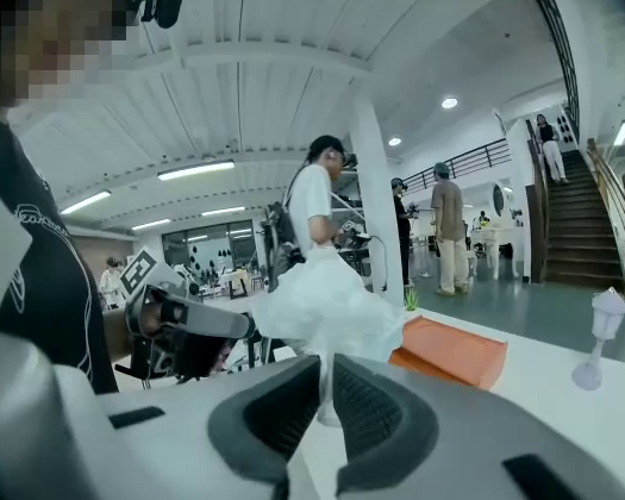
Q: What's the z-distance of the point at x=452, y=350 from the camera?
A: 0.9 ft
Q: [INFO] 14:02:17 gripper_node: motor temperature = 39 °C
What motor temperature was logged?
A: The logged motor temperature was 39 °C.
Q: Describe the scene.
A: A gripper holds a crumpled, translucent white item above a white table, with an orange object and a small lamp-post-shaped item nearby. Another handheld device with a square black-and-white marker is on the left, beside a person in a black shirt. Behind them, several people stand in a large room with a staircase on the right.
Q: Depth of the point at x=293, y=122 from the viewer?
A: 7.3 ft
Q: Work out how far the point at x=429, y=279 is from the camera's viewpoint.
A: 9.0 ft
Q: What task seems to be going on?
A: Handling a crumpled, translucent white item
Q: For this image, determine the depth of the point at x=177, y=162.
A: 8.0 ft
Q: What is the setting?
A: It is a large indoor workspace with white tables, a green floor and a staircase.
